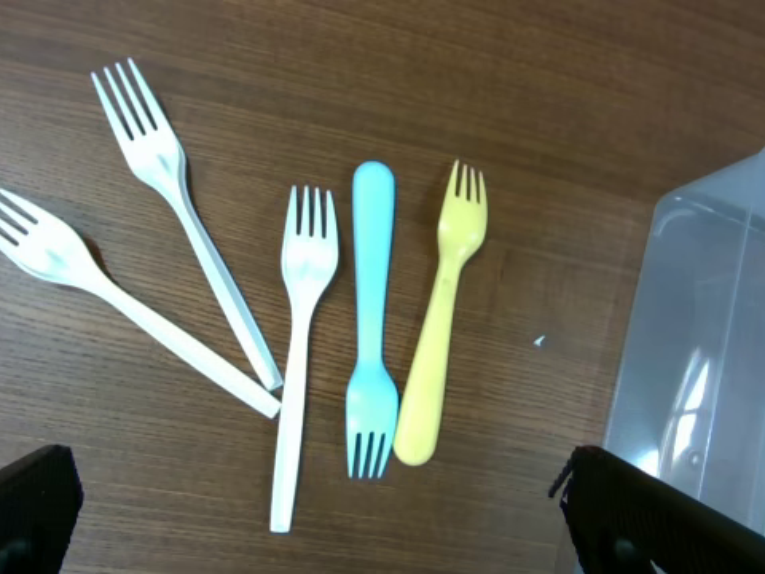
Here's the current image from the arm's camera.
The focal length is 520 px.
Q: lateral offset of the yellow plastic fork at pixel (464, 206) from the end effector's fingertips. (Unit: mm) A rough figure will do.
Answer: Right by 72 mm
Does the TCP fall short of the yellow plastic fork at pixel (464, 206) after 100 mm along its heading? (yes/no)
Answer: Yes
